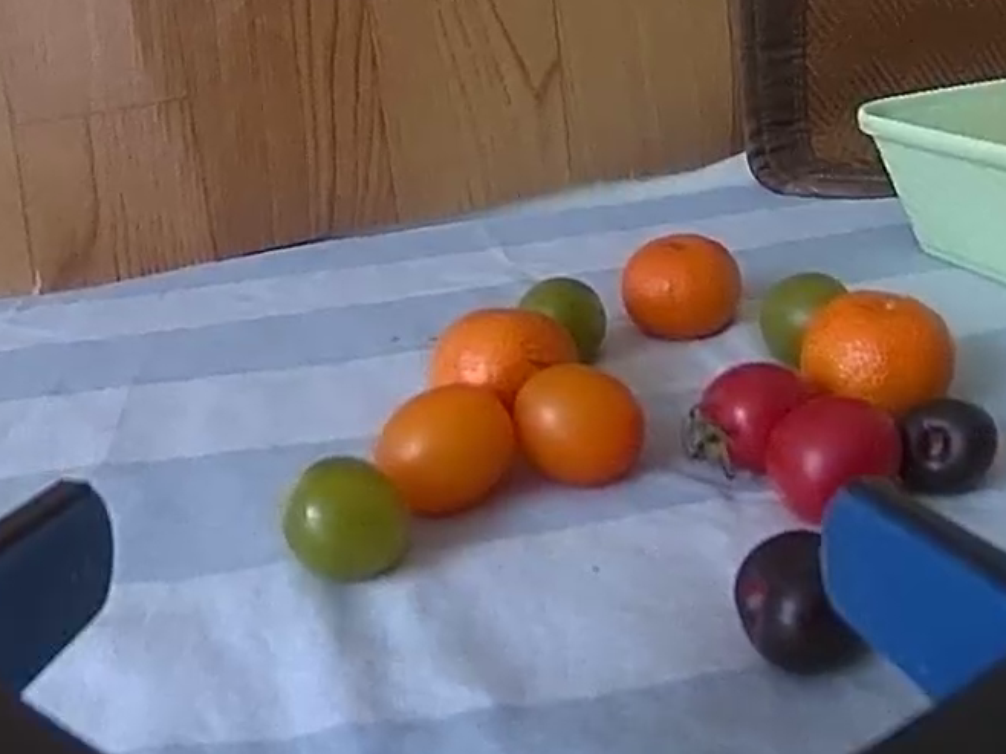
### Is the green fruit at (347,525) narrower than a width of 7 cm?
yes

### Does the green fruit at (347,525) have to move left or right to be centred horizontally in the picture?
right

